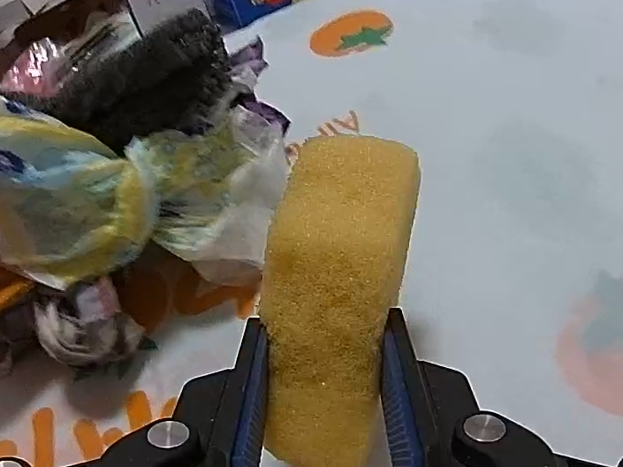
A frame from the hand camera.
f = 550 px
Next: overall length of the yellow sponge at pixel (336, 249).
(A) 6 inches (B) 3 inches
Answer: (B) 3 inches
will need to grip the yellow sponge at pixel (336, 249), how wide is it
Answer in inches. Round it.
Answer: 1 inch
How far does the yellow sponge at pixel (336, 249) lie from the point of view of this shot?
(A) 21 inches (B) 4 inches (C) 10 inches
Answer: (B) 4 inches
